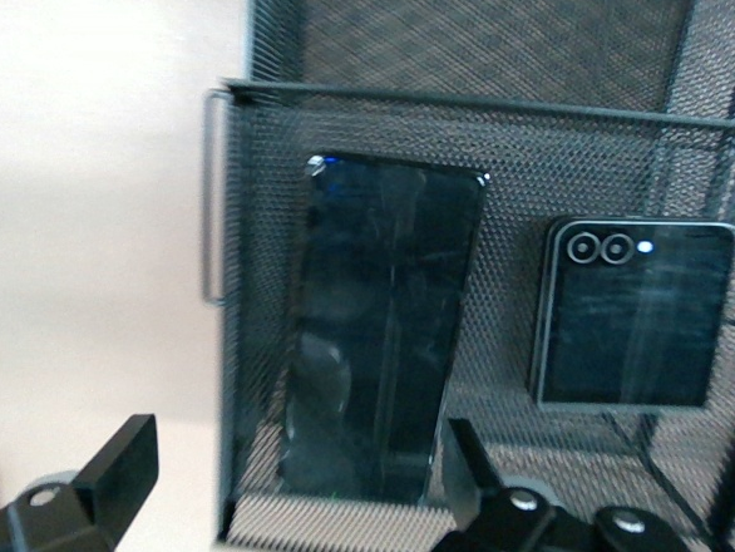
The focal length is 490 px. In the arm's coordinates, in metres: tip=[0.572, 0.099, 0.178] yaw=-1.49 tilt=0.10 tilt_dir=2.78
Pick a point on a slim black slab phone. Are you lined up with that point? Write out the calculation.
Slim black slab phone: pixel (378, 378)
Where the gripper would land: (315, 364)
Gap right in the picture ≈ 0.028 m
Gap up in the picture ≈ -0.006 m
Picture right, in the arm's axes = (cos(yaw), sin(yaw)) = (cos(-1.49), sin(-1.49)) = (0.081, -0.997)
Picture up, in the arm's axes = (-sin(yaw), cos(yaw)) = (0.997, 0.081)
Move = gap right × picture right + gap up × picture up = 0.028 × (0.081, -0.997) + (-0.006) × (0.997, 0.081) = (-0.004, -0.028) m
Target = tip + move = (0.572, 0.099) + (-0.004, -0.028) = (0.568, 0.071) m
Length of the move = √((-0.004)² + (-0.028)²) = 0.028 m
Lined up (within 0.02 m)? 0.028 ≥ 0.02, so no
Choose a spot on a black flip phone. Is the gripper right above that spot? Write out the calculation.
Black flip phone: pixel (635, 314)
Where the gripper would land: (315, 364)
Gap right in the picture ≈ 0.132 m
Gap up in the picture ≈ 0.024 m
Picture right, in the arm's axes = (cos(yaw), sin(yaw)) = (cos(-1.49), sin(-1.49)) = (0.081, -0.997)
Picture up, in the arm's axes = (-sin(yaw), cos(yaw)) = (0.997, 0.081)
Move = gap right × picture right + gap up × picture up = 0.132 × (0.081, -0.997) + 0.024 × (0.997, 0.081) = (0.035, -0.130) m
Target = tip + move = (0.572, 0.099) + (0.035, -0.130) = (0.607, -0.031) m
Length of the move = √(0.035² + (-0.130)²) = 0.135 m
Lined up (within 0.02 m)? 0.135 ≥ 0.02, so no
